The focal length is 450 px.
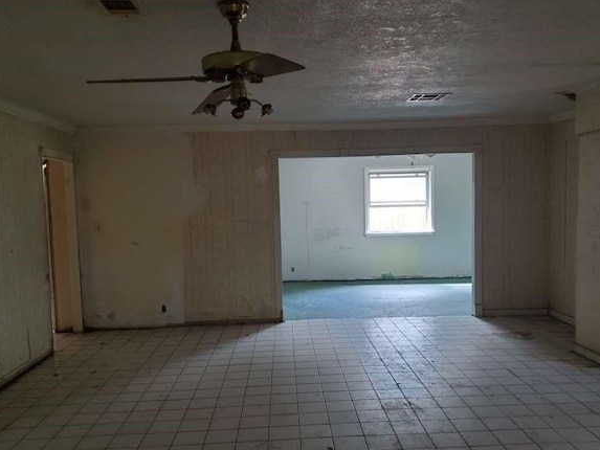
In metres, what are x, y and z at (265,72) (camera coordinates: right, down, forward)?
(-0.16, -0.68, 2.05)

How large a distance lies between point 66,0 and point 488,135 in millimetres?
4894

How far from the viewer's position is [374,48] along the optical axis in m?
2.81

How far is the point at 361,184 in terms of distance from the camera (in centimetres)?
858

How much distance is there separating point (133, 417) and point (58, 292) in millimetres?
2921

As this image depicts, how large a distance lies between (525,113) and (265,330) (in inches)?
154

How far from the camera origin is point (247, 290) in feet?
18.3

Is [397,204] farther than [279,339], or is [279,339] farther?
[397,204]

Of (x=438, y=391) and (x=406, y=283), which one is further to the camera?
(x=406, y=283)

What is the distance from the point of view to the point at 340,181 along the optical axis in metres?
8.58

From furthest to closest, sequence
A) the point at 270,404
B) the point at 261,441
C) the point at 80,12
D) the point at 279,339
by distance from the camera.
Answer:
the point at 279,339, the point at 270,404, the point at 261,441, the point at 80,12

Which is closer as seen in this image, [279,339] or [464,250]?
[279,339]

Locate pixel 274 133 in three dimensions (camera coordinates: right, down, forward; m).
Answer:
(-0.31, -1.12, 5.56)

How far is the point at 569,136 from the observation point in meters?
5.16

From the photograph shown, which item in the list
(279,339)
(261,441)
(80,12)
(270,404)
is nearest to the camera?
(80,12)

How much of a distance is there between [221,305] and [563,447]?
387 cm

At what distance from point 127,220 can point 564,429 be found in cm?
477

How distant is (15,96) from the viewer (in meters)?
3.74

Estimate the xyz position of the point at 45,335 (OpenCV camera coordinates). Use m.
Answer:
(-2.55, 1.11, 4.51)

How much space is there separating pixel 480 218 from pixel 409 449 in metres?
3.64

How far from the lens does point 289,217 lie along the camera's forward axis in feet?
28.3

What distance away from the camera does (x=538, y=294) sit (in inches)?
223

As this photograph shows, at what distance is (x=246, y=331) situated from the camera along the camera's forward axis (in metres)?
5.28
